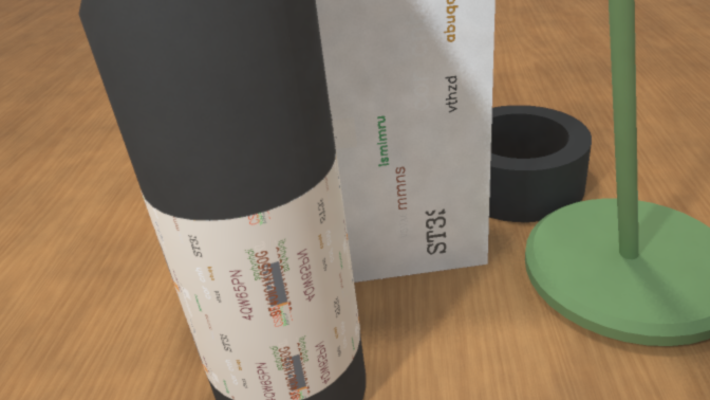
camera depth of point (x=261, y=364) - 11.1 inches
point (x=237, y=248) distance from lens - 9.5 inches
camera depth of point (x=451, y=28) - 12.8 inches
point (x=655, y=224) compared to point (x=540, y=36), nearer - point (x=655, y=224)
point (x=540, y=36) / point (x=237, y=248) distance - 26.2 inches
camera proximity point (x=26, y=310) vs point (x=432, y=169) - point (x=432, y=169)
